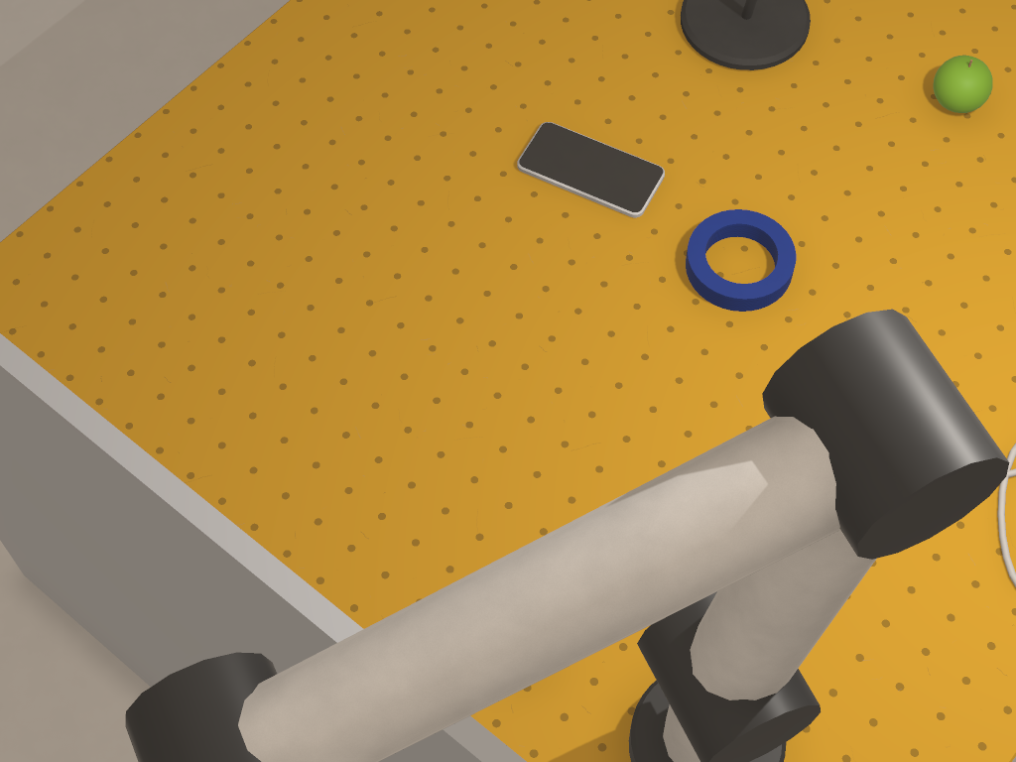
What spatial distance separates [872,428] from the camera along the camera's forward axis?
938 millimetres

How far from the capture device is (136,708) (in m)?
1.048

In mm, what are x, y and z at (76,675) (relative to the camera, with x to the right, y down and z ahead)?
(-569, 388, 2127)

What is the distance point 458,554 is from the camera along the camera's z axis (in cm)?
154.5

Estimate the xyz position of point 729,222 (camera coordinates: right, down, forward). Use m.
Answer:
(0.235, -0.168, 1.708)

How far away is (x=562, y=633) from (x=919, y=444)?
24.3cm

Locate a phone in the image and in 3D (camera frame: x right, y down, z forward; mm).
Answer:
[591,169], at (92, -232, 1764)

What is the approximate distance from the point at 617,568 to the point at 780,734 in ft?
1.223

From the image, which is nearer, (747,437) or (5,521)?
(747,437)

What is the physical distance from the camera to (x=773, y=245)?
170.0 cm

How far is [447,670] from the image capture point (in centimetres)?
99.5

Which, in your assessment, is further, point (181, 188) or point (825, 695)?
point (181, 188)

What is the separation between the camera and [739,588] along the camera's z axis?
3.724 feet

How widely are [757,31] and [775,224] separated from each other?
276 millimetres

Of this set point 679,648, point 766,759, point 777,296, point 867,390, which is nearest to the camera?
point 867,390

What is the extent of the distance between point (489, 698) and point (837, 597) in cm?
25.4

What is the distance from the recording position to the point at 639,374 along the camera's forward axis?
164.3 centimetres

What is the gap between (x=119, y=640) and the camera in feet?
6.549
